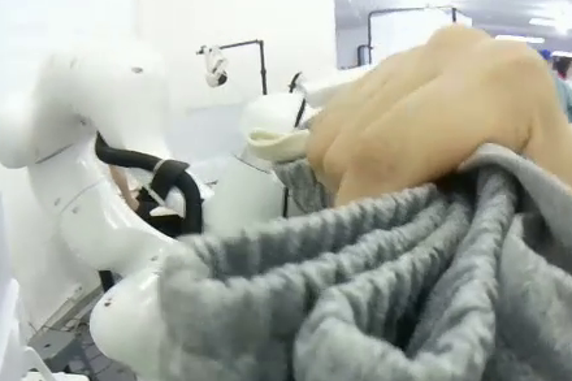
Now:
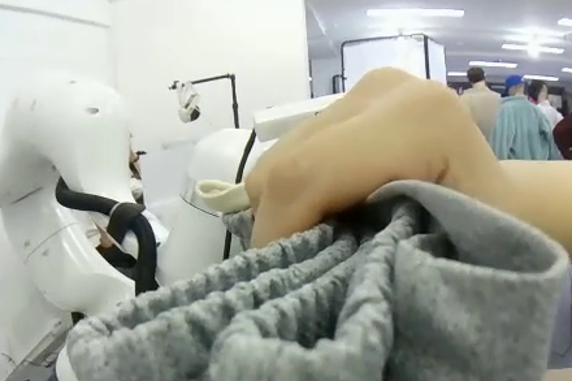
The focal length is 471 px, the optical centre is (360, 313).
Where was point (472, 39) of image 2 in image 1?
[500, 13]
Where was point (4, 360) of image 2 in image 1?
[26, 324]
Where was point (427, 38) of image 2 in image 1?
[455, 10]
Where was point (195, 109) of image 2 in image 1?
[223, 74]
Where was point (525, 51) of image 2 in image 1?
[553, 27]
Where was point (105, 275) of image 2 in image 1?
[141, 232]
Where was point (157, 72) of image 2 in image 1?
[182, 36]
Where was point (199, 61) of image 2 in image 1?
[225, 28]
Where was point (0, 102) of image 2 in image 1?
[23, 67]
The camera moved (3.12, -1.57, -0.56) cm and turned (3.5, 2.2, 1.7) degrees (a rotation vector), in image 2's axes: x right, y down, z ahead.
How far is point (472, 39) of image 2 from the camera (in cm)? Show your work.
In image 1: (500, 13)
Lens distortion: too large to triangulate
Depth by eye ≈ 524.7 cm
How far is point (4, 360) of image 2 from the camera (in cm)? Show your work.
In image 1: (26, 324)
Lens distortion: too large to triangulate
Depth by eye ≈ 247.8 cm
